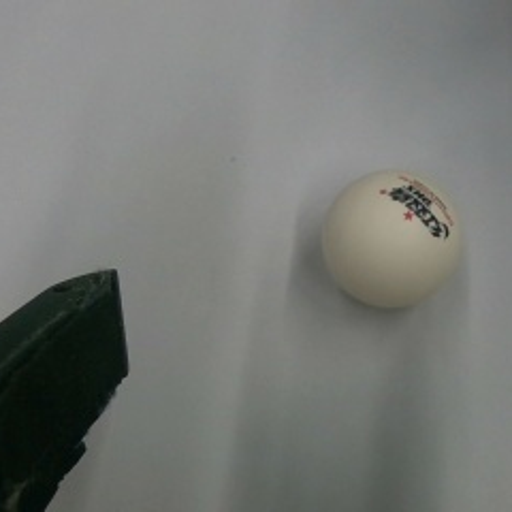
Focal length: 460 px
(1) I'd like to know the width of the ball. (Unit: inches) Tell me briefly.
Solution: I'd put it at 1.5in.
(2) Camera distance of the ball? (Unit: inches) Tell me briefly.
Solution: Approximately 4.7in.
